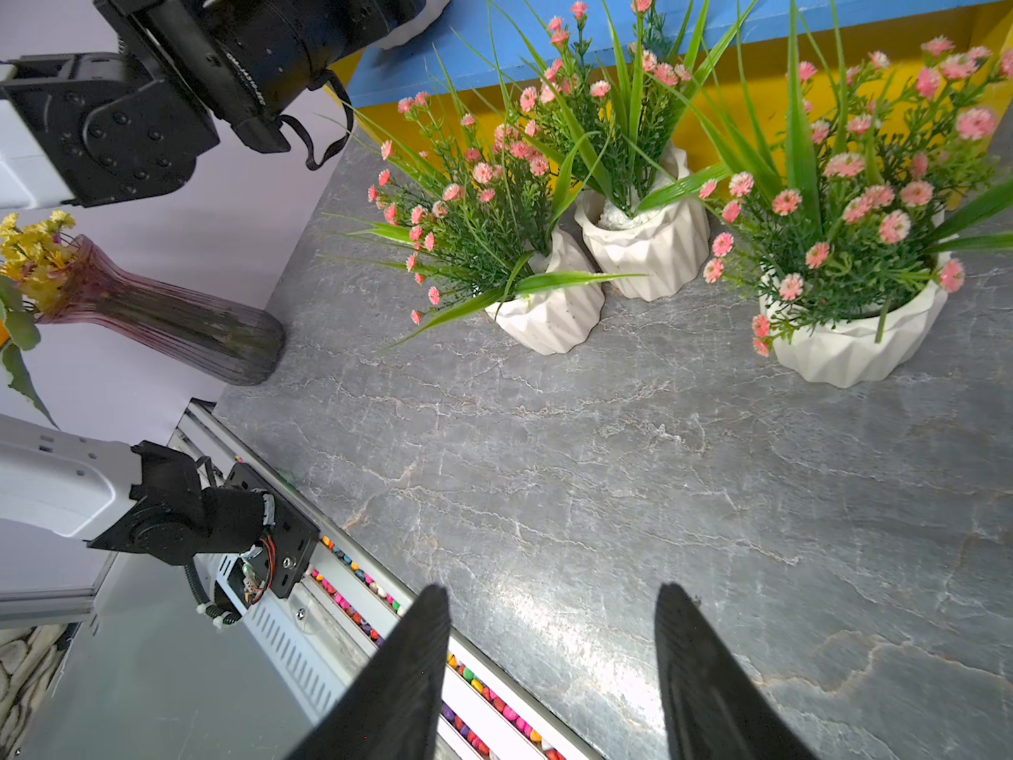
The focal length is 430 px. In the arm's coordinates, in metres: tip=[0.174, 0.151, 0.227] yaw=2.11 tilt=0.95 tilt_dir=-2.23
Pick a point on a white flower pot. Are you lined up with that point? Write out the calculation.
White flower pot: at (837, 354)
Spot straight below the gripper: (703, 580)
Gap right in the picture ≈ 0.093 m
Gap up in the picture ≈ 0.106 m
Picture right, in the arm's axes = (cos(yaw), sin(yaw)) = (cos(2.11), sin(2.11)) = (-0.513, 0.858)
Picture up, in the arm's axes = (-sin(yaw), cos(yaw)) = (-0.858, -0.513)
Move = gap right * picture right + gap up * picture up = 0.093 * (-0.513, 0.858) + 0.106 * (-0.858, -0.513) = (-0.139, 0.025) m
Goal = tip + move = (0.174, 0.151) + (-0.139, 0.025) = (0.035, 0.176) m
Distance to move = sqrt((-0.139)^2 + 0.025^2) = 0.141 m
Lined up (within 0.02 m)? 0.141 >= 0.02, so no
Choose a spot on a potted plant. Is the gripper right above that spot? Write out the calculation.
Potted plant: at (837, 244)
Spot straight below the gripper: (703, 580)
Gap right in the picture ≈ 0.090 m
Gap up in the picture ≈ 0.125 m
Picture right, in the arm's axes = (cos(yaw), sin(yaw)) = (cos(2.11), sin(2.11)) = (-0.513, 0.858)
Picture up, in the arm's axes = (-sin(yaw), cos(yaw)) = (-0.858, -0.513)
Move = gap right * picture right + gap up * picture up = 0.090 * (-0.513, 0.858) + 0.125 * (-0.858, -0.513) = (-0.153, 0.013) m
Goal = tip + move = (0.174, 0.151) + (-0.153, 0.013) = (0.021, 0.164) m
Distance to move = sqrt((-0.153)^2 + 0.013^2) = 0.154 m
Lined up (within 0.02 m)? 0.154 >= 0.02, so no
